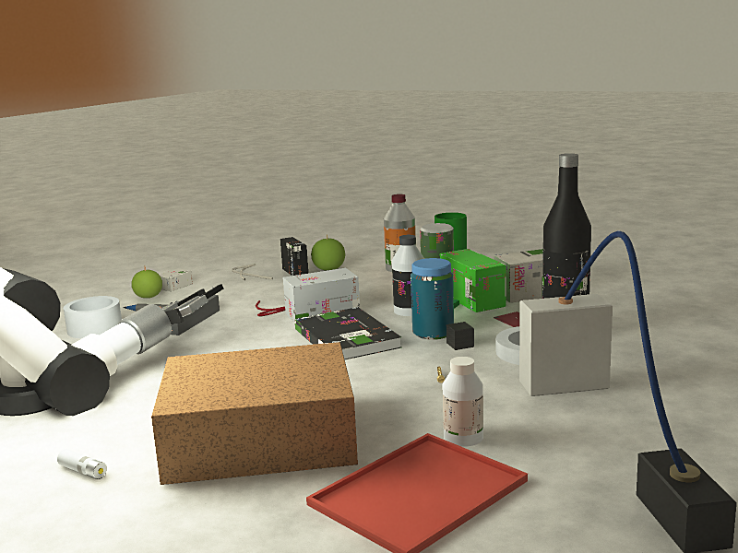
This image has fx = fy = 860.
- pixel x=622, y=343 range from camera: 138.7 centimeters
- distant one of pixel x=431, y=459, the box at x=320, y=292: the box at x=320, y=292
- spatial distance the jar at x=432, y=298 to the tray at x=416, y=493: 49.1 centimeters
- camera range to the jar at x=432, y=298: 141.4 centimeters
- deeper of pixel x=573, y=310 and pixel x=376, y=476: pixel x=573, y=310
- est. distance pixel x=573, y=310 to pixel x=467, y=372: 21.1 centimeters
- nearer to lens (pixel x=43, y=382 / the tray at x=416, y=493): the tray at x=416, y=493
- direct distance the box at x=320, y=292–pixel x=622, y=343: 52.7 centimeters
